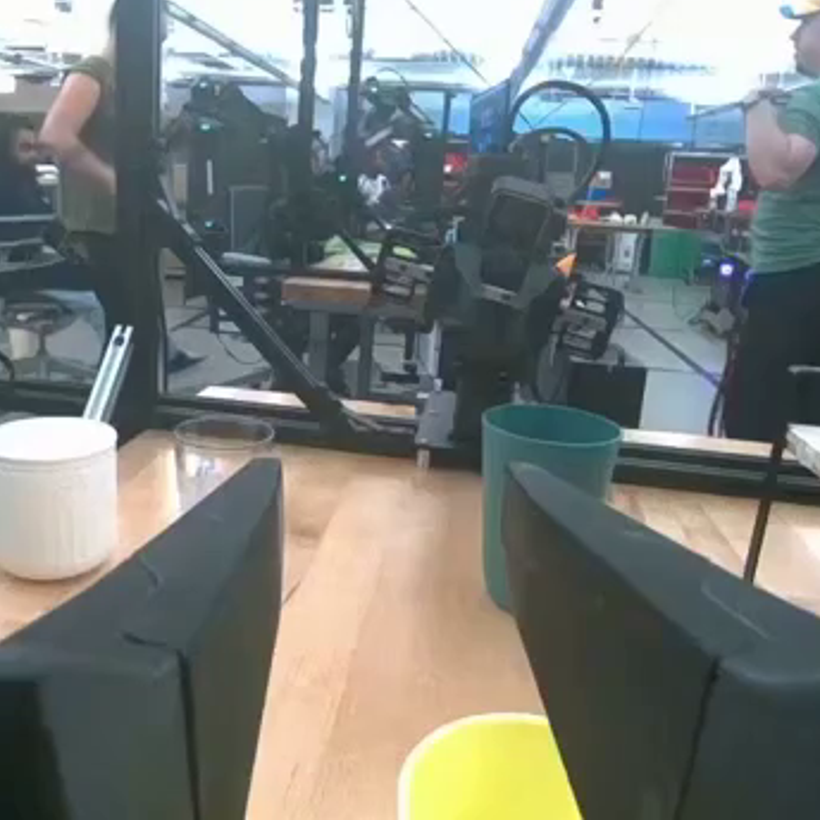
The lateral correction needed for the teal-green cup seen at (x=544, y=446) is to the right.
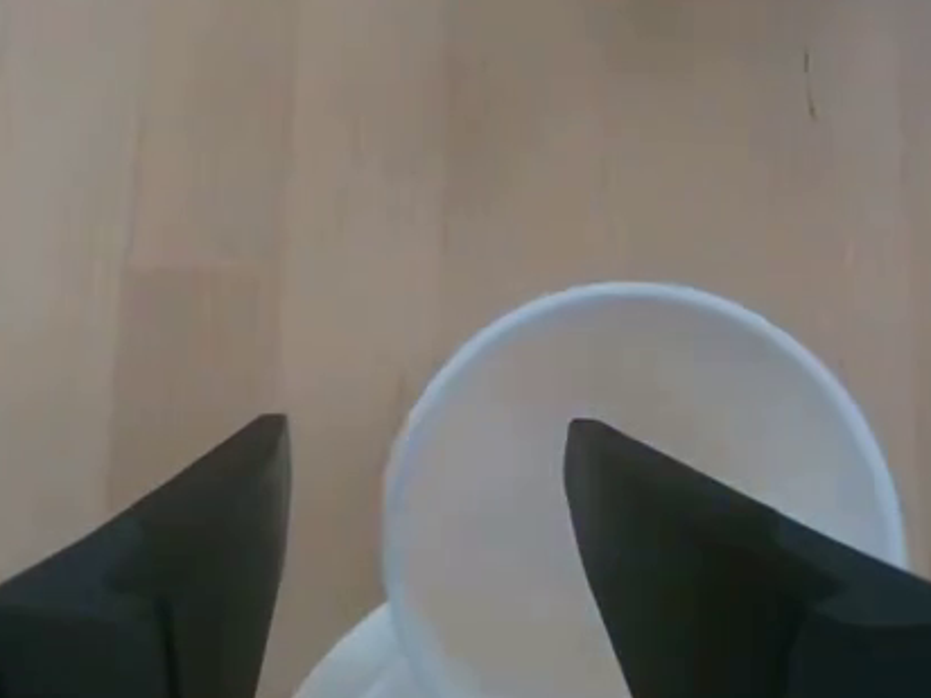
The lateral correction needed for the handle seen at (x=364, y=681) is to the left.
